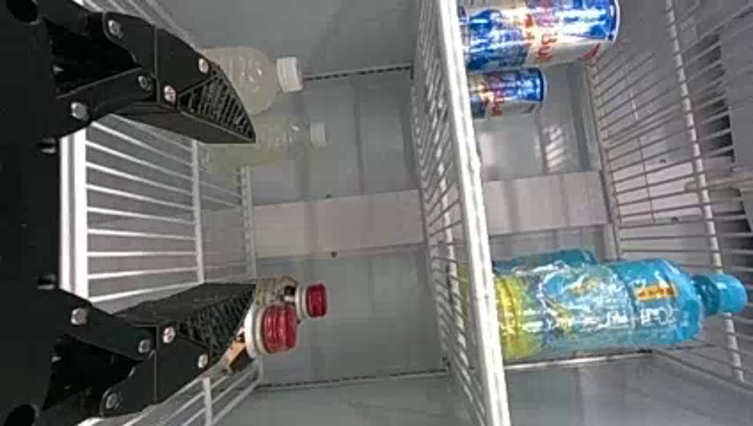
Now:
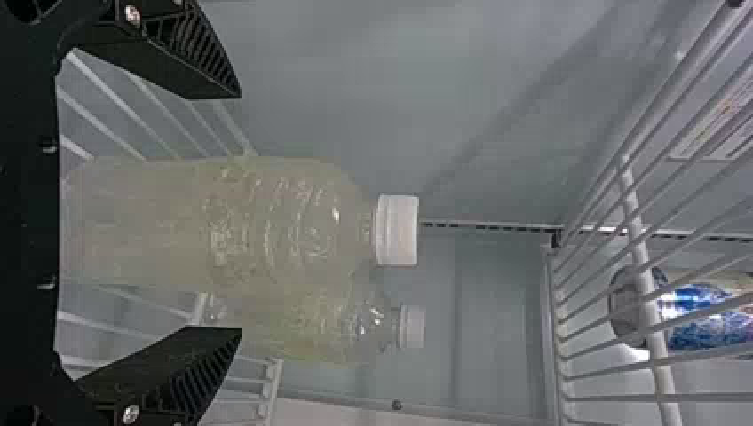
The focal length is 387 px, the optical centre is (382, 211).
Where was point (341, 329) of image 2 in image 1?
[279, 141]
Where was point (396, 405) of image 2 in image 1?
[328, 195]
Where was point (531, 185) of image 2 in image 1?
[383, 38]
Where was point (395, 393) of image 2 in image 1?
[325, 185]
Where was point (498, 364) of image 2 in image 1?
[386, 160]
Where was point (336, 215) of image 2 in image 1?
[259, 71]
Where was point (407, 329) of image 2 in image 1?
[315, 135]
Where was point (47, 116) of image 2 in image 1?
on the gripper
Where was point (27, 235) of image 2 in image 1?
on the gripper
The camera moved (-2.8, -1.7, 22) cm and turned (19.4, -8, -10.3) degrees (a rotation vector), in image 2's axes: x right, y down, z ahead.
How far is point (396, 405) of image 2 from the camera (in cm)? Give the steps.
Same point in image 1: (328, 195)
Lens distortion: small
Corrected for the turn = (328, 195) rotated by (-19.4, 8, 10.3) degrees = (373, 324)
Disparity in y = 324 - 405 = -81 px
Pixels from centre = 324 - 211 = 113 px
Depth = (focal length * move down - pixels from centre * move ahead) / disparity = (387 * (-1.7) - 113 * 22) / (-81) = (-657.9 - 2486) / (-81) = -3143.9 / (-81) = 38.8 cm
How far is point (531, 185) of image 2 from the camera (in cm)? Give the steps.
Same point in image 1: (383, 38)
Lens distortion: small
Corrected for the turn = (383, 38) rotated by (-19.4, 8, 10.3) degrees = (453, 185)
Disparity in x = 453 - 531 = -78 px
Pixels from centre = 453 - 382 = 71 px
Depth = (focal length * move right - pixels from centre * move ahead) / disparity = (387 * (-2.8) - 71 * 22) / (-78) = (-1083.6 - 1562) / (-78) = -2645.6 / (-78) = 33.9 cm
